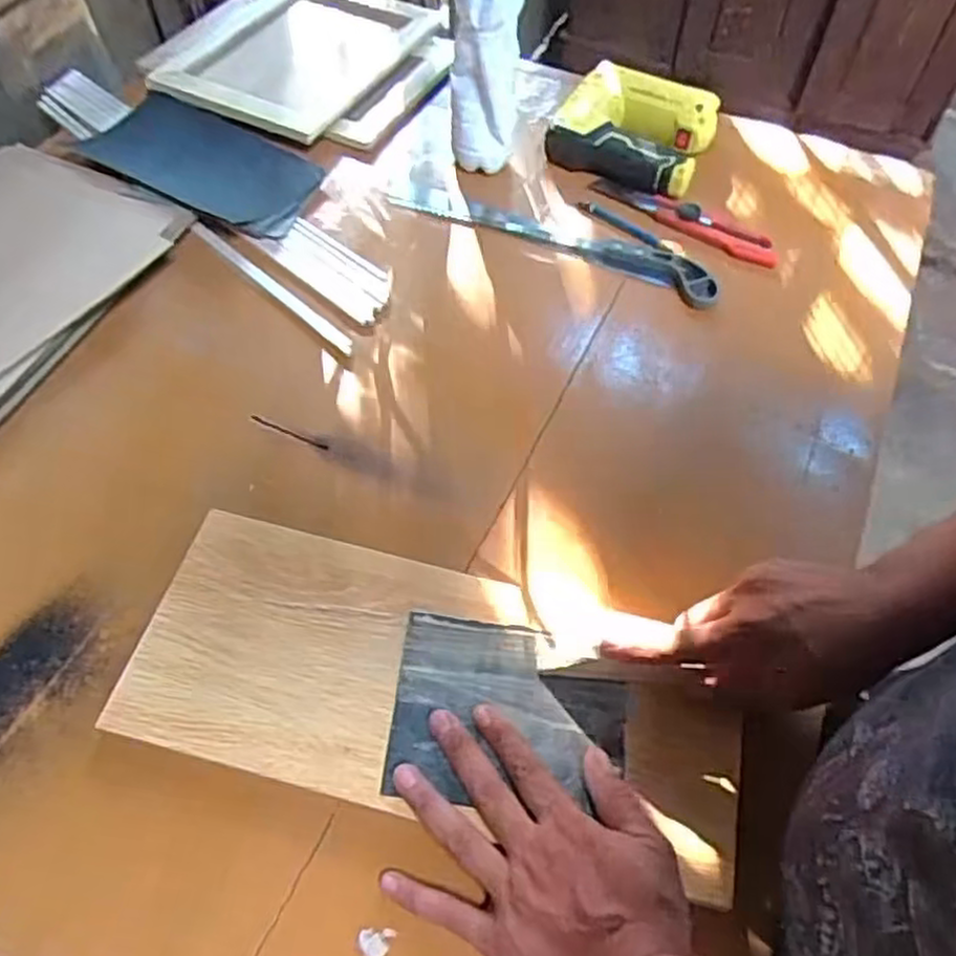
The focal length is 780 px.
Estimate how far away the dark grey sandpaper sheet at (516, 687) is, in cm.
47.5
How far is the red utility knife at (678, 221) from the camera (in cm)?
76.2
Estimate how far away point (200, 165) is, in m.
0.740
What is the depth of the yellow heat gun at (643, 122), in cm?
81.1
